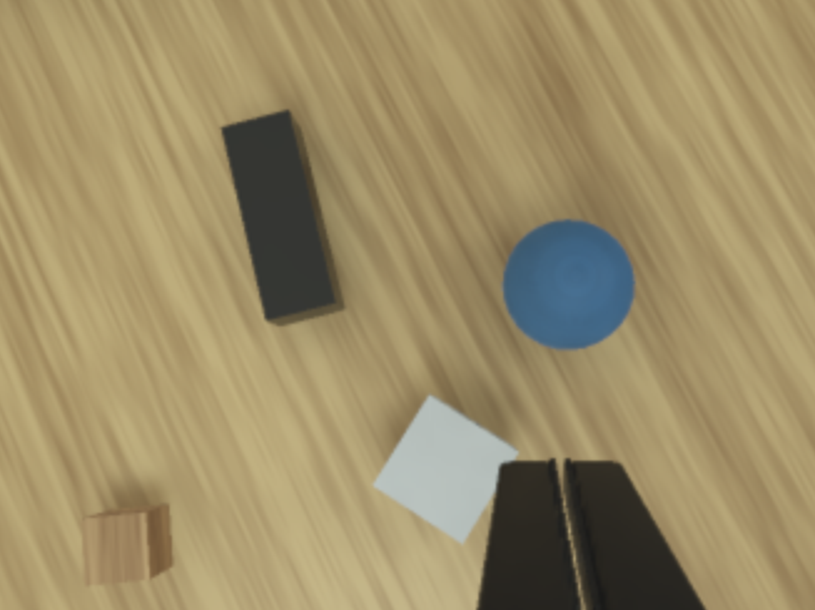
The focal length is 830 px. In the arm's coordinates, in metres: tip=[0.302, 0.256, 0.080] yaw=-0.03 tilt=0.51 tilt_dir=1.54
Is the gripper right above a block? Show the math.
Block: pixel (282, 220)
Where the gripper would land: (501, 423)
Error right in the picture ~ -0.068 m
Error up in the picture ~ 0.064 m
Picture right, in the arm's axes = (cos(yaw), sin(yaw)) = (cos(-0.03), sin(-0.03)) = (1.000, -0.030)
Picture up, in the arm's axes = (-sin(yaw), cos(yaw)) = (0.030, 1.000)
Move = error right * picture right + error up * picture up = -0.068 * (1.000, -0.030) + 0.064 * (0.030, 1.000) = (-0.066, 0.066) m
New position = tip + move = (0.302, 0.256) + (-0.066, 0.066) = (0.236, 0.322) m
Distance to move = sqrt((-0.066)**2 + 0.066**2) = 0.093 m
Lined up (within 0.02 m)? 0.093 >= 0.02, so no
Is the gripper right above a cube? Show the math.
Cube: pixel (444, 469)
Where the gripper would land: (501, 423)
Error right in the picture ~ -0.018 m
Error up in the picture ~ -0.012 m
Picture right, in the arm's axes = (cos(yaw), sin(yaw)) = (cos(-0.03), sin(-0.03)) = (1.000, -0.030)
Picture up, in the arm's axes = (-sin(yaw), cos(yaw)) = (0.030, 1.000)
Move = error right * picture right + error up * picture up = -0.018 * (1.000, -0.030) + (-0.012) * (0.030, 1.000) = (-0.018, -0.011) m
New position = tip + move = (0.302, 0.256) + (-0.018, -0.011) = (0.284, 0.245) m
Distance to move = sqrt((-0.018)**2 + (-0.011)**2) = 0.021 m
Lined up (within 0.02 m)? 0.021 >= 0.02, so no
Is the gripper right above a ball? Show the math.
Ball: pixel (569, 285)
Where the gripper would land: (501, 423)
Error right in the picture ~ 0.018 m
Error up in the picture ~ 0.040 m
Picture right, in the arm's axes = (cos(yaw), sin(yaw)) = (cos(-0.03), sin(-0.03)) = (1.000, -0.030)
Picture up, in the arm's axes = (-sin(yaw), cos(yaw)) = (0.030, 1.000)
Move = error right * picture right + error up * picture up = 0.018 * (1.000, -0.030) + 0.040 * (0.030, 1.000) = (0.019, 0.039) m
New position = tip + move = (0.302, 0.256) + (0.019, 0.039) = (0.321, 0.295) m
Distance to move = sqrt(0.019**2 + 0.039**2) = 0.043 m
Lined up (within 0.02 m)? 0.043 >= 0.02, so no
